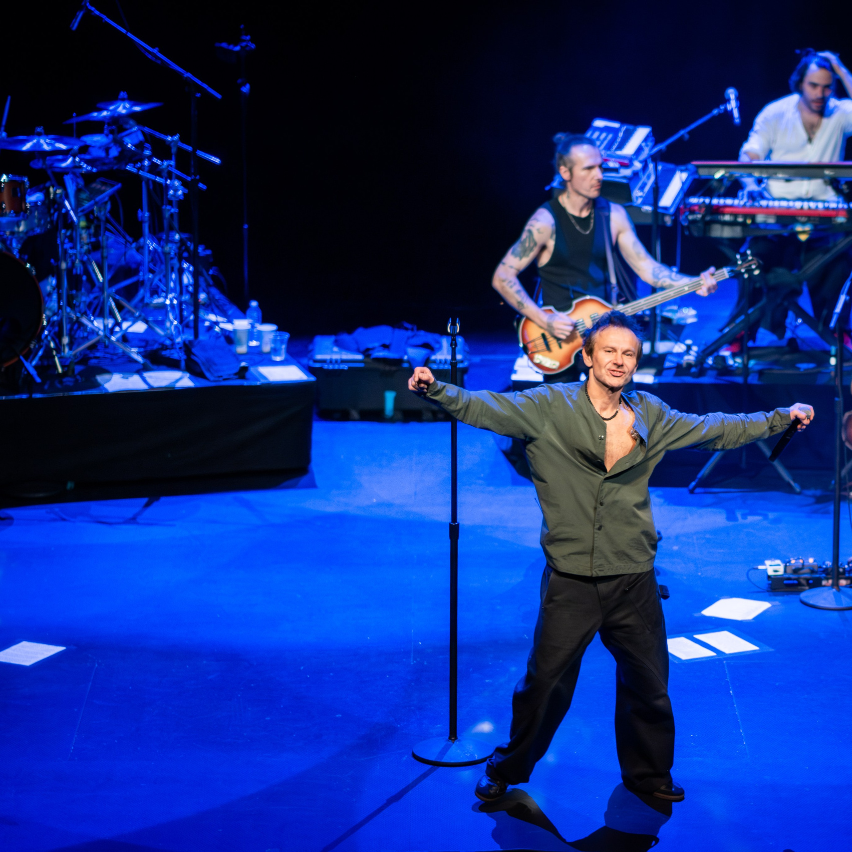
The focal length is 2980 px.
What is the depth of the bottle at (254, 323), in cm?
1431.0
